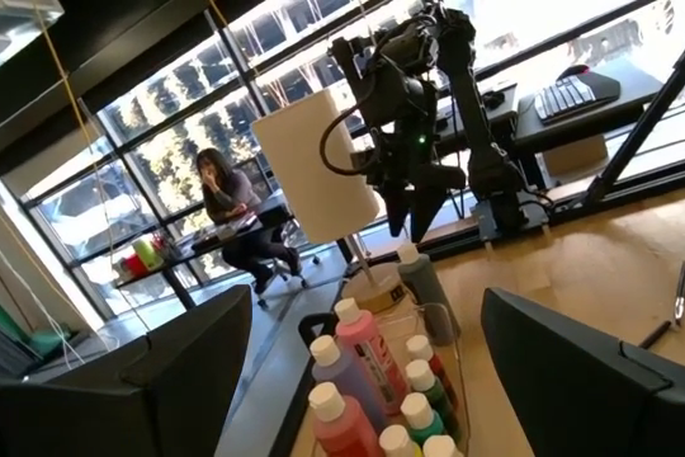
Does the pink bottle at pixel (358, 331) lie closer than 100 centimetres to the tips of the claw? Yep.
